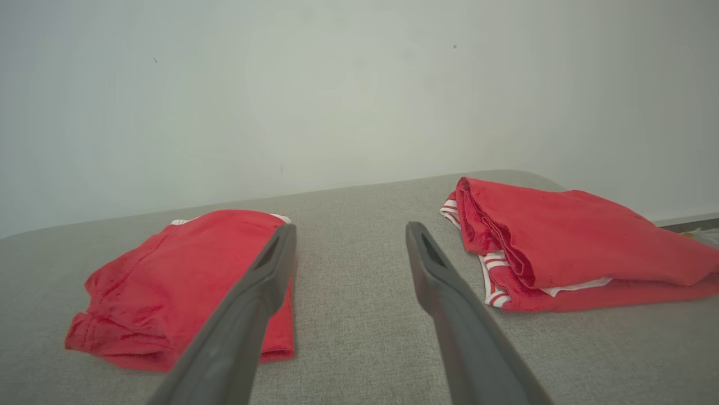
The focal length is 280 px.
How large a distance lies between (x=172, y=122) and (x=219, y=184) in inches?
6.04

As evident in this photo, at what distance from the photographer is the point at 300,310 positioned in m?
0.237

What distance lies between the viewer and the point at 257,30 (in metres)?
0.494

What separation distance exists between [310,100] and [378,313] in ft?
1.557

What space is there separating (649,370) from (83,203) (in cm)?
96.9

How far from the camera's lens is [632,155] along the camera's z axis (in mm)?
647

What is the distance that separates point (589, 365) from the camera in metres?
0.180

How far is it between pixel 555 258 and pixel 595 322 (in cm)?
5.4

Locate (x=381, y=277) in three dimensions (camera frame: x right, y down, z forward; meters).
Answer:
(0.020, 0.051, 0.262)

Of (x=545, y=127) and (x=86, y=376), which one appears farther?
(x=545, y=127)

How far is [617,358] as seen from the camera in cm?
18.1

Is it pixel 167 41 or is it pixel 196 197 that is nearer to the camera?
pixel 167 41

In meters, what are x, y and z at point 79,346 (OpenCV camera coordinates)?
(-0.200, 0.088, 0.184)

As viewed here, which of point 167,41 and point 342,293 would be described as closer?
point 342,293

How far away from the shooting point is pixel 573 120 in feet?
1.973

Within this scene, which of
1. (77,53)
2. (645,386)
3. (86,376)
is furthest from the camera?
(77,53)

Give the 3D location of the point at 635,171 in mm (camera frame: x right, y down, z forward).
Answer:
(695, -130, 668)

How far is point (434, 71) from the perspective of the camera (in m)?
0.543

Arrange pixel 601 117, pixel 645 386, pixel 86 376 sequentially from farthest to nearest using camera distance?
pixel 601 117
pixel 86 376
pixel 645 386

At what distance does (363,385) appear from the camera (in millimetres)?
184

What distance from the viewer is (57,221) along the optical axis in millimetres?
635

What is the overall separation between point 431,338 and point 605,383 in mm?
113

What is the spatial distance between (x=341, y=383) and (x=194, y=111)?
59.3cm
